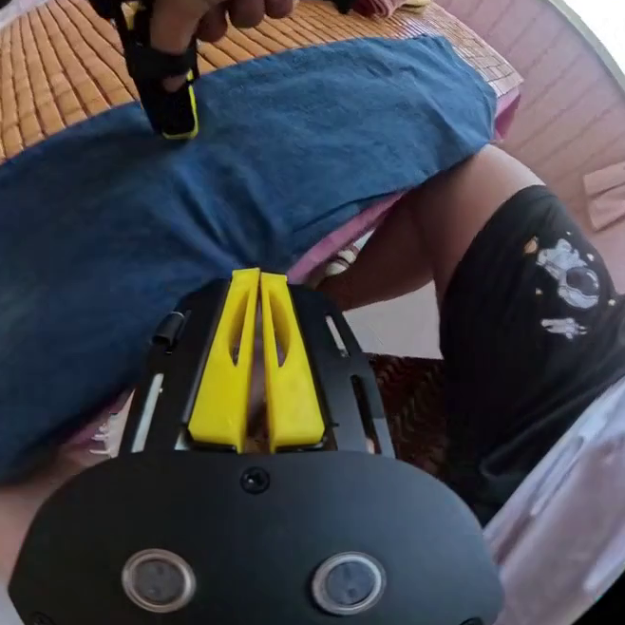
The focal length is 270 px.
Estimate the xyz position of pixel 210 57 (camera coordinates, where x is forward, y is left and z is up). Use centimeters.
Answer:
(18.7, 10.0, 27.4)

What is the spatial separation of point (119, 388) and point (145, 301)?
0.059 meters

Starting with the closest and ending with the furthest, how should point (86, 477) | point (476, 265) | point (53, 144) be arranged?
point (86, 477), point (53, 144), point (476, 265)

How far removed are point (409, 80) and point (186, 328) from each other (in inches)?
14.76

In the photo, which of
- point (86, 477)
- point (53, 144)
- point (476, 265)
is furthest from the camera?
point (476, 265)

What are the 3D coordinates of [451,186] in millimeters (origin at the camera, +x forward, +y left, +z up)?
(278, -173, 141)

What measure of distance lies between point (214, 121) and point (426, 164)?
0.695ft

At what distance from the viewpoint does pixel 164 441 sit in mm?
56

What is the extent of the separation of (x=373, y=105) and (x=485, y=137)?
8.13 inches

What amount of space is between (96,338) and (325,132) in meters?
0.238

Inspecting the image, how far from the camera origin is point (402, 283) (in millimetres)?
443

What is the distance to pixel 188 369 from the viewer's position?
0.073m

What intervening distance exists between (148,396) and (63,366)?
12.2 centimetres

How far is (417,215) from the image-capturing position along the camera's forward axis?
343mm

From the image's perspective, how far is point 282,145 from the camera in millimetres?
183

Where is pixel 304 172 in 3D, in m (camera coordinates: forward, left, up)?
(0.187, 0.004, 0.106)

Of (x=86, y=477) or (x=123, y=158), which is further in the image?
(x=123, y=158)

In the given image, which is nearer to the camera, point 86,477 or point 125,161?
point 86,477

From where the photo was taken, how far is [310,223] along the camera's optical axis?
0.185 m

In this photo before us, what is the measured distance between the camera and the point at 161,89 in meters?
0.108

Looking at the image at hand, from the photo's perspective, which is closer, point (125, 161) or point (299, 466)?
point (299, 466)

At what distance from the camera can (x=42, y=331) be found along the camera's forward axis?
0.377ft

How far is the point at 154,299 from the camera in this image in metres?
0.145
